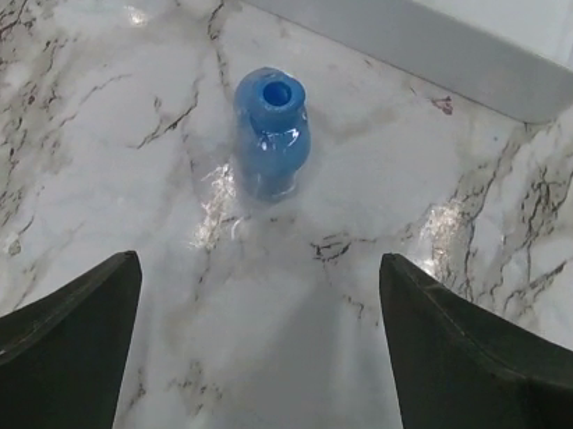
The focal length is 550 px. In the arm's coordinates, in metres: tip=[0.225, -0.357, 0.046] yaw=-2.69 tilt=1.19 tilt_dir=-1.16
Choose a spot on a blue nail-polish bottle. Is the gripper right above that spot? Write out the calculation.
Blue nail-polish bottle: at (271, 98)
Going straight down, the gripper lands at: (255, 284)
Offset right in the image ≈ 0.002 m
Offset up in the image ≈ 0.041 m
Image right, in the arm's axes = (cos(yaw), sin(yaw)) = (cos(-2.69), sin(-2.69)) = (-0.900, -0.436)
Image up, in the arm's axes = (-sin(yaw), cos(yaw)) = (0.436, -0.900)
Move = offset right * image right + offset up * image up = 0.002 * (-0.900, -0.436) + 0.041 * (0.436, -0.900) = (0.016, -0.038) m
New position = tip + move = (0.225, -0.357) + (0.016, -0.038) = (0.241, -0.395) m
Distance to move = sqrt(0.016^2 + (-0.038)^2) = 0.041 m
Lined up (within 0.02 m)? 0.041 >= 0.02, so no
